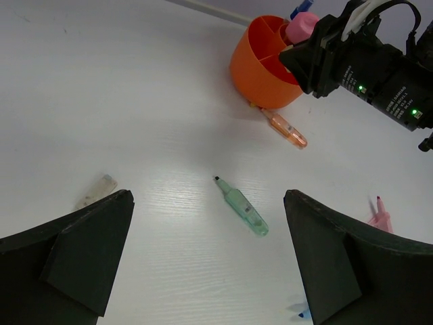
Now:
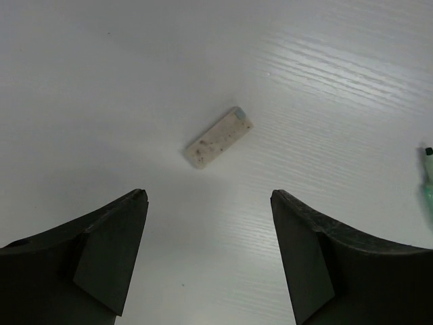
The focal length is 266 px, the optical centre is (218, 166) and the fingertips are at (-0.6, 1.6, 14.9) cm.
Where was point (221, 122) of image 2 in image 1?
[97, 183]
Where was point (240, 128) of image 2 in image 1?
[109, 185]
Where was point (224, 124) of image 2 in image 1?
[99, 184]
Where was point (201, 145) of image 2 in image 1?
[87, 199]
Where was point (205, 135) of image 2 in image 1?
[88, 192]
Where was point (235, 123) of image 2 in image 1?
[105, 183]
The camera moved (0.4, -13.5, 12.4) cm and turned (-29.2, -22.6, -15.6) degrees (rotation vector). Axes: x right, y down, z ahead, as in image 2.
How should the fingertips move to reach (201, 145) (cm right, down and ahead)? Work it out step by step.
In image 1: (87, 199)
Lens distortion: small
Corrected for the turn = (87, 199) rotated by (29.2, 22.6, 15.6) degrees = (211, 39)
Shift in y = 39 − 145 = -106 px
Pixels from centre = 39 − 166 = -127 px
Depth = (focal length × move down − pixels from centre × move ahead) / shift = (266 × (-13.5) − (-127) × 12.4) / (-106) = (-3591 − (-1574.8)) / (-106) = -2016.2 / (-106) = 19.0 cm
Right of the camera = (x − centre x) × depth / focal length = (201 − 218) × 19.0 / 266 = -1.2 cm
Down from the camera = (y − centre y) × depth / focal length = (145 − 166) × 19.0 / 266 = -1.5 cm
From the fingertips = (right, down, depth) − fingertips = (-1.2, -1.5, 19.0) − (-0.6, 1.6, 14.9) = (-0.6, -3.1, 4.1) cm
Between the fingers? no
